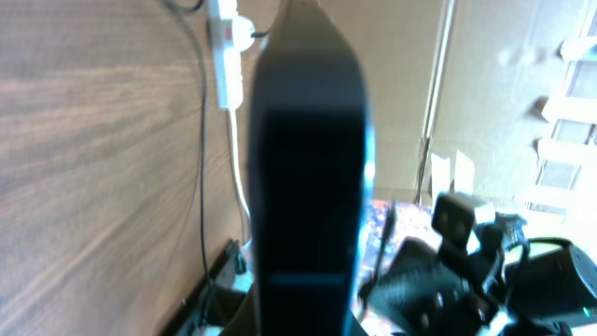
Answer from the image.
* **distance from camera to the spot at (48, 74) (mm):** 255
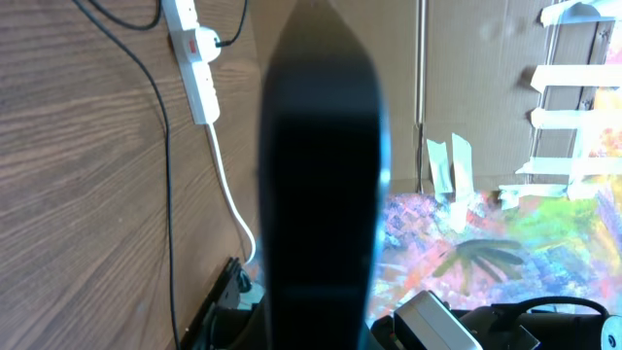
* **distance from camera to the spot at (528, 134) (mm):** 871
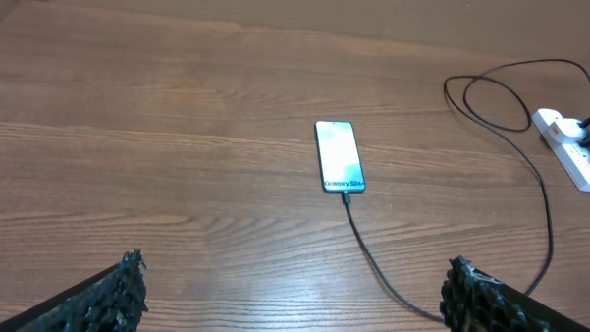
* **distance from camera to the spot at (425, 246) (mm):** 514
